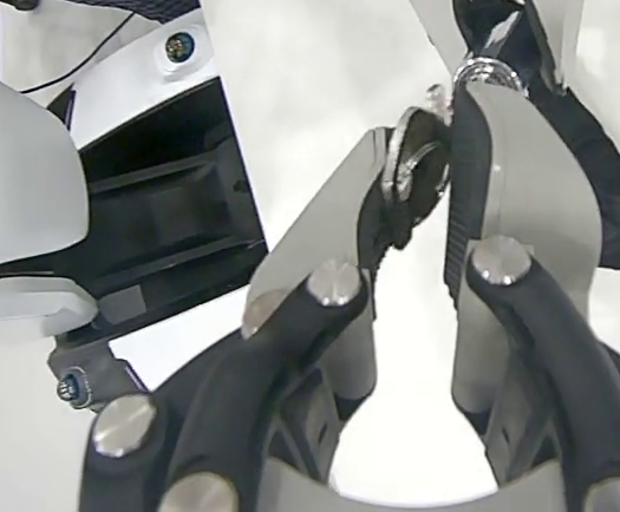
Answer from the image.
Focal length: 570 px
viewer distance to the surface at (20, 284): 58.7 cm
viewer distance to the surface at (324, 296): 8.8 cm
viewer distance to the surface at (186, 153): 93.5 cm
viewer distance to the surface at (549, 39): 13.9 cm
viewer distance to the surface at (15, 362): 180.2 cm
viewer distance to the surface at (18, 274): 59.5 cm
